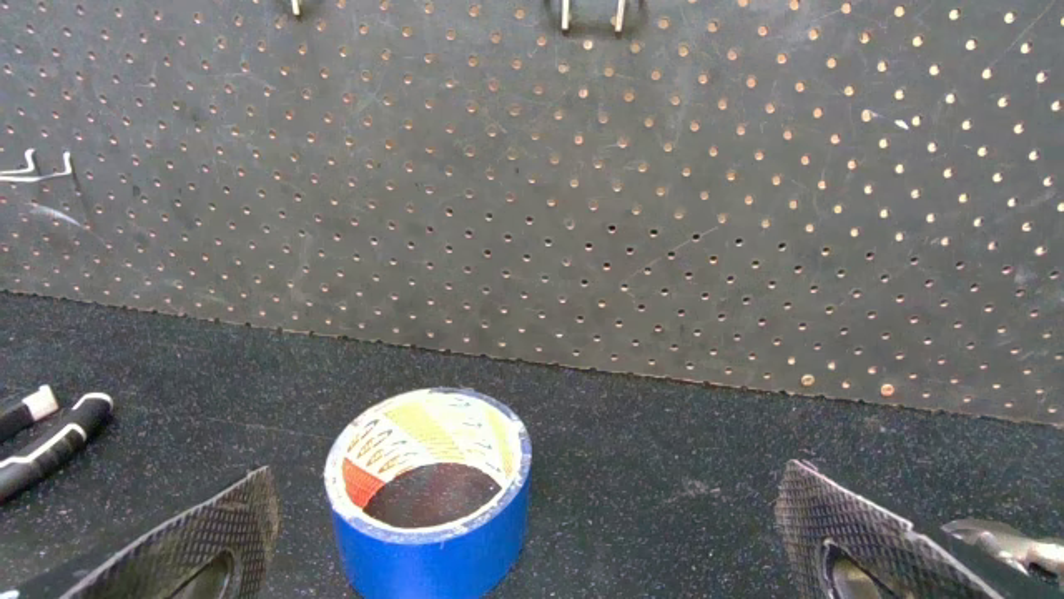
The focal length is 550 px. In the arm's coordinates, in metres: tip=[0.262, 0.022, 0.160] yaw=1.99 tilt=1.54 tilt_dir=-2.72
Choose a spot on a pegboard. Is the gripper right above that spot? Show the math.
Pegboard: pixel (725, 198)
Going straight down, the gripper lands: below the image
Error right in the image ≈ 0.111 m
Error up in the image ≈ 0.236 m
Image right, in the arm's axes = (cos(yaw), sin(yaw)) = (cos(1.99), sin(1.99)) = (-0.407, 0.913)
Image up, in the arm's axes = (-sin(yaw), cos(yaw)) = (-0.913, -0.407)
Move = error right * image right + error up * image up = 0.111 * (-0.407, 0.913) + 0.236 * (-0.913, -0.407) = (-0.261, 0.005) m
Target = tip + move = (0.262, 0.022) + (-0.261, 0.005) = (0.001, 0.027) m
Distance to move = sqrt((-0.261)^2 + 0.005^2) = 0.261 m
Lined up (within 0.02 m)? 0.261 >= 0.02, so no
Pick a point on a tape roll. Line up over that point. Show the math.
Tape roll: pixel (429, 456)
Going straight down, the gripper lands: below the image
Error right in the image ≈ -0.049 m
Error up in the image ≈ 0.146 m
Image right, in the arm's axes = (cos(yaw), sin(yaw)) = (cos(1.99), sin(1.99)) = (-0.407, 0.913)
Image up, in the arm's axes = (-sin(yaw), cos(yaw)) = (-0.913, -0.407)
Move = error right * image right + error up * image up = -0.049 * (-0.407, 0.913) + 0.146 * (-0.913, -0.407) = (-0.113, -0.104) m
Target = tip + move = (0.262, 0.022) + (-0.113, -0.104) = (0.149, -0.082) m
Distance to move = sqrt((-0.113)^2 + (-0.104)^2) = 0.154 m
Lined up already (within 0.02 m)? 0.154 >= 0.02, so no
